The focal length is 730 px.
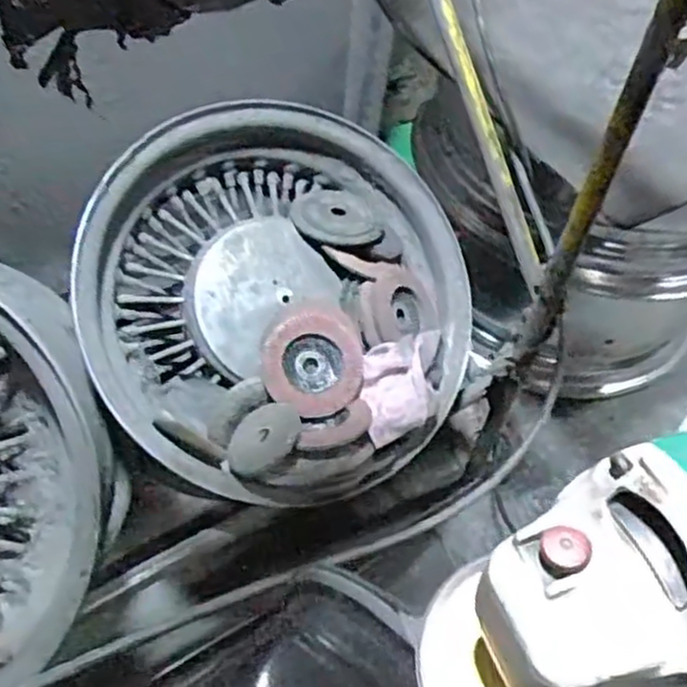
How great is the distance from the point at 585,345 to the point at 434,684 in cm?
78.5

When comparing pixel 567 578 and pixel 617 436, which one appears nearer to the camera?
pixel 567 578

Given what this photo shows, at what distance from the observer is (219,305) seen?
0.680 meters

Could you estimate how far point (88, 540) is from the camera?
20.59 inches

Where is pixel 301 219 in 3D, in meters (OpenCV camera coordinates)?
(-0.041, -0.122, 0.717)

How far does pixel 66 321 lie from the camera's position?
0.662 metres

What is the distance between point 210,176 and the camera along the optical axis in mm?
722

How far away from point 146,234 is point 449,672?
20.63 inches

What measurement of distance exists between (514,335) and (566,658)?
52.6 centimetres

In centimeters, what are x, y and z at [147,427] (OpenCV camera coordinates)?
(-16.7, 7.2, 61.9)

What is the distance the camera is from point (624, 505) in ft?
0.790

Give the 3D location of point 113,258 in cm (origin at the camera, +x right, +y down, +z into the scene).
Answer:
(-21.0, -7.8, 66.3)

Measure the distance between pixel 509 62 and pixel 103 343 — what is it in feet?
1.529

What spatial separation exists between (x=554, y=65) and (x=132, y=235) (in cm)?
45.1

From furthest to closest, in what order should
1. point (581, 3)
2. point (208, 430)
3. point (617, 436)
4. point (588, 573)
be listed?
point (617, 436) → point (581, 3) → point (208, 430) → point (588, 573)

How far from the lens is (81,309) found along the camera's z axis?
633 mm

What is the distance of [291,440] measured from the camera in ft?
2.050

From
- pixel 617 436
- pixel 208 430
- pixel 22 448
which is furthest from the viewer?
pixel 617 436

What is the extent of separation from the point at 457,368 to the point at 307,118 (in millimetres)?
290

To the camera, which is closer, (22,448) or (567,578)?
(567,578)

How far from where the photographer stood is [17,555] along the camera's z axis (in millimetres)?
567

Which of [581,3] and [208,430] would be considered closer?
[208,430]

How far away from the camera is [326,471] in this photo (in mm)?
635
